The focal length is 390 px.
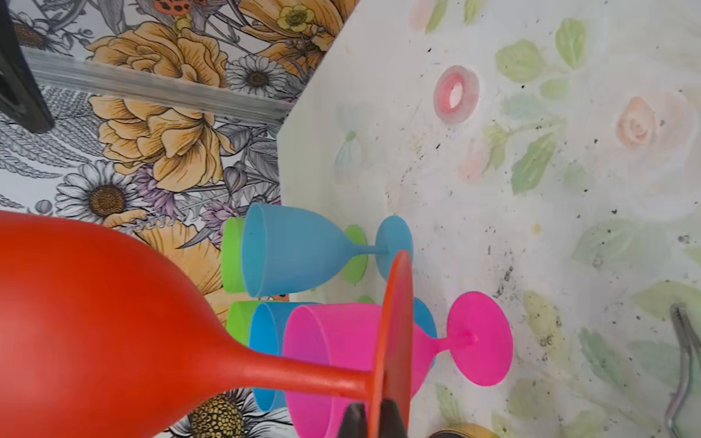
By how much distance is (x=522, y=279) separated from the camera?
12.15 inches

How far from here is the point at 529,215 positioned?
305 millimetres

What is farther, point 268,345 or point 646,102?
point 268,345

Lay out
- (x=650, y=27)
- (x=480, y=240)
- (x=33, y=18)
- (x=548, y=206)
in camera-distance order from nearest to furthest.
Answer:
(x=650, y=27), (x=548, y=206), (x=480, y=240), (x=33, y=18)

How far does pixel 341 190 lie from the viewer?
1.917ft

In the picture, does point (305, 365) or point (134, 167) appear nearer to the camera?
point (305, 365)

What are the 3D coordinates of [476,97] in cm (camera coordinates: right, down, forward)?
(11.8, -10.6, 35.4)

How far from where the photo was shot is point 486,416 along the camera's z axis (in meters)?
0.336

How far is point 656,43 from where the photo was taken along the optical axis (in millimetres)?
230

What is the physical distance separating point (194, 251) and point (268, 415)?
29.6 cm

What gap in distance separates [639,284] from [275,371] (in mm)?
241

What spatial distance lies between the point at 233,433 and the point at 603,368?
1.922ft

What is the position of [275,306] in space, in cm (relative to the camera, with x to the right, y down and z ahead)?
(-6.4, 7.0, 34.4)

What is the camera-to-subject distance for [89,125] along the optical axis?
709 mm

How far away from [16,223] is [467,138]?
0.336m

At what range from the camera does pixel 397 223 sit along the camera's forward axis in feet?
1.498

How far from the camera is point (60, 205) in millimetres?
651

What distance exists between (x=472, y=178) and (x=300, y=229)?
6.58 inches

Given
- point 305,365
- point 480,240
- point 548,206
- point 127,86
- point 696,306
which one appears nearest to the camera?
point 305,365

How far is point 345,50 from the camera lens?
1.925 ft

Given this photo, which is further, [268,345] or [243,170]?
[243,170]

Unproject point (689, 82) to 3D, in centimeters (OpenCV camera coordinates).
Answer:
(19.8, -7.5, 21.5)

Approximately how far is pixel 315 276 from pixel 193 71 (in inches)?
22.02
